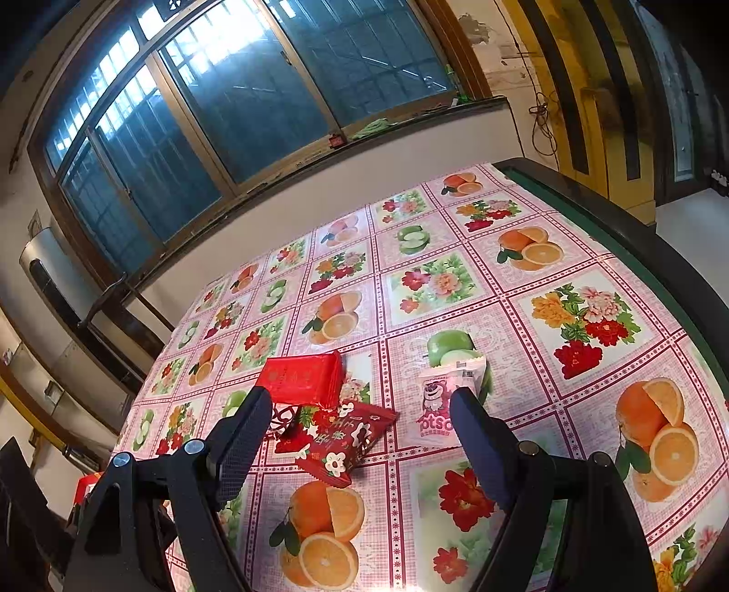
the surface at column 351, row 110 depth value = 104.1 centimeters
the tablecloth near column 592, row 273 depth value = 19.8 centimeters
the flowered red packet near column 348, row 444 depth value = 17.6 centimeters
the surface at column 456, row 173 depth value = 47.1 centimeters
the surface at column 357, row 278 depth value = 37.3 centimeters
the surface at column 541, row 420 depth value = 14.5 centimeters
